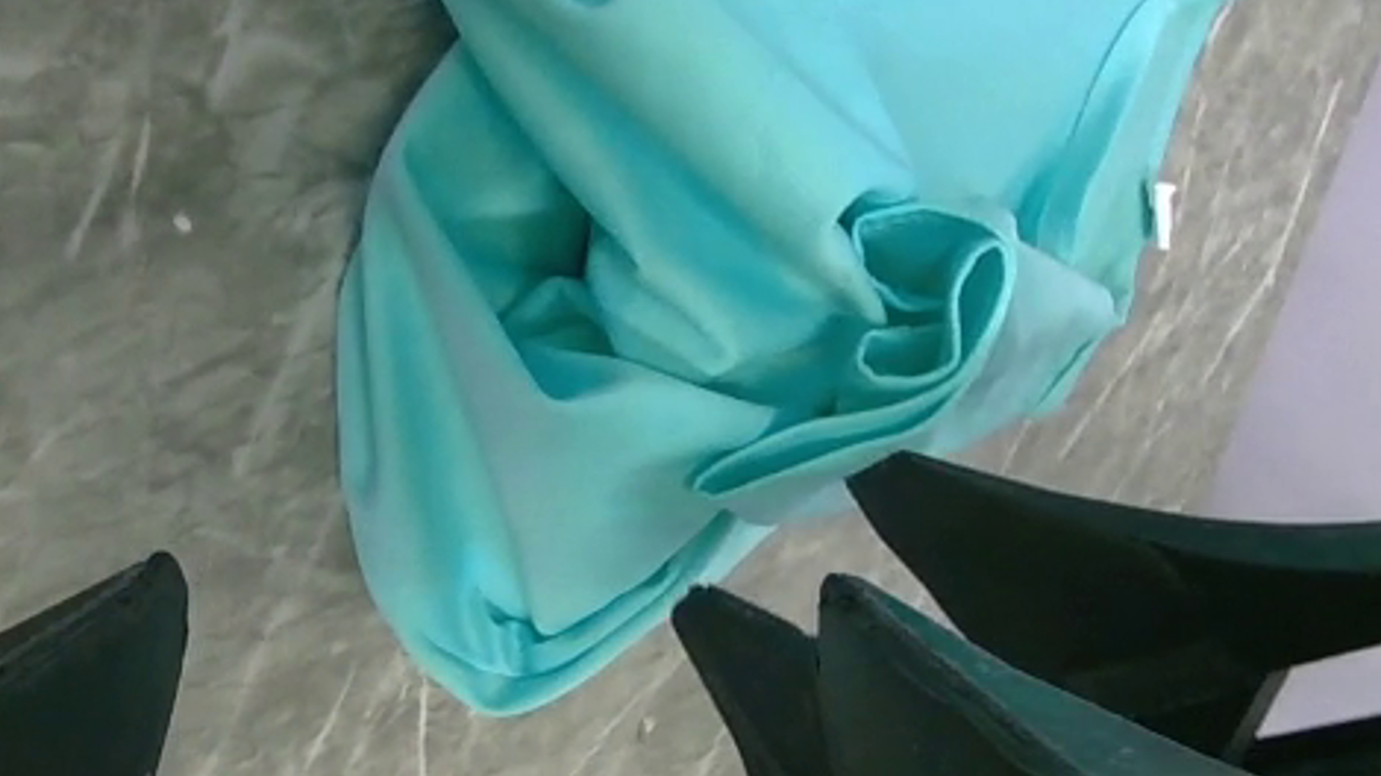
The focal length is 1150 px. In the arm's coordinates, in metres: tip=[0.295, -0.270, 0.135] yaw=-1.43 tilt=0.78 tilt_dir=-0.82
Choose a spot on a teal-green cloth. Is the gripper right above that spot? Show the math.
Teal-green cloth: at (765, 186)
Going straight down, the gripper lands at: (144, 333)
Offset right in the image ≈ 0.081 m
Offset up in the image ≈ 0.036 m
Image right, in the arm's axes = (cos(yaw), sin(yaw)) = (cos(-1.43), sin(-1.43)) = (0.140, -0.990)
Image up, in the arm's axes = (-sin(yaw), cos(yaw)) = (0.990, 0.140)
Move = offset right × image right + offset up × image up = 0.081 × (0.140, -0.990) + 0.036 × (0.990, 0.140) = (0.047, -0.075) m
Goal = tip + move = (0.295, -0.270) + (0.047, -0.075) = (0.342, -0.345) m
Distance to move = √(0.047² + (-0.075)²) = 0.089 m
Lined up (within 0.02 m)? 0.089 ≥ 0.02, so no
